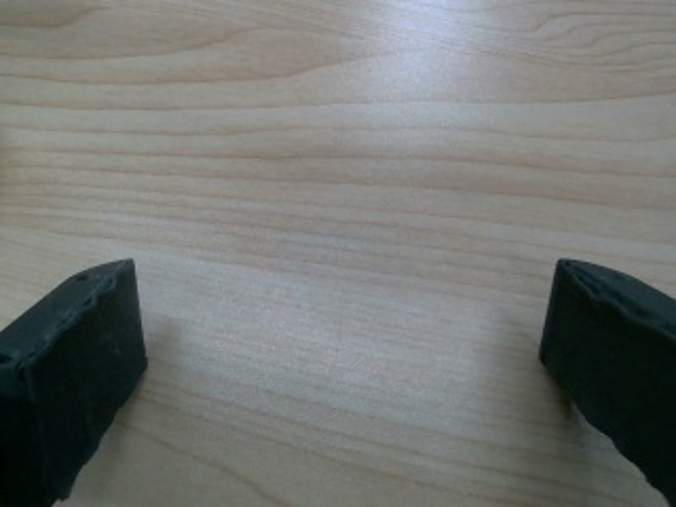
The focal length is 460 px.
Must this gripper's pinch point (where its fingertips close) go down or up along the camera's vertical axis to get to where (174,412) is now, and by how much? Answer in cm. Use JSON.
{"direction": "down", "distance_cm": 2.4}

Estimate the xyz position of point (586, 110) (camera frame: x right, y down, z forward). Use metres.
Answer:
(0.071, -0.041, 0.136)

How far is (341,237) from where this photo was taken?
11.3 cm

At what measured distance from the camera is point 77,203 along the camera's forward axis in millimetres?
114

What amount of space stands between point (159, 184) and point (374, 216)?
0.186 ft

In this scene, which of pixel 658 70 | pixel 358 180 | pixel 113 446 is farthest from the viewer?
pixel 658 70

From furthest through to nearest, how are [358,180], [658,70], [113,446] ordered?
[658,70]
[358,180]
[113,446]

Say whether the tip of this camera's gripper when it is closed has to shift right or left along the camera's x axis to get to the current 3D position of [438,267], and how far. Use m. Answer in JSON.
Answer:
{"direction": "right", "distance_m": 0.023}

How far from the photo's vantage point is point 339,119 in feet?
0.429

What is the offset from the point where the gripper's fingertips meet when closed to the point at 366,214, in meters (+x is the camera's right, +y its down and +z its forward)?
(0.007, -0.018, 0.004)

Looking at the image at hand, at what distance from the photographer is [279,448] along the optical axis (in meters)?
0.090

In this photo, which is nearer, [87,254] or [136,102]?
[87,254]

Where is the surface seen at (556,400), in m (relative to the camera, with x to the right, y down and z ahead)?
(0.045, 0.030, 0.098)

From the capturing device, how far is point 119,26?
14.5 cm

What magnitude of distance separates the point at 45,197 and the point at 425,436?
0.109 m

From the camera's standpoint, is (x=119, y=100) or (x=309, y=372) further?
(x=119, y=100)

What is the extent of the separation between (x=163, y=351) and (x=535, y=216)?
0.312 ft

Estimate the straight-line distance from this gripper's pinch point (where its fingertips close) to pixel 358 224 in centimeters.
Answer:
1.6

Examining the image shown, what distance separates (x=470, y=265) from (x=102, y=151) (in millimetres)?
102

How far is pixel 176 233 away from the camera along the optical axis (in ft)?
0.365

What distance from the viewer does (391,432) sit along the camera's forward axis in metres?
0.093

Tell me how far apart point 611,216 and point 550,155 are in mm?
22

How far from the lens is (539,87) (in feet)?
0.459

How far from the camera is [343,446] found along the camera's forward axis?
0.299 feet

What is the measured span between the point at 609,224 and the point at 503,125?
0.125 feet

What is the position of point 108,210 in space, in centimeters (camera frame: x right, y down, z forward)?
(-5.9, -1.1, 11.3)

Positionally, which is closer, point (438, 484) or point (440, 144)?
point (438, 484)
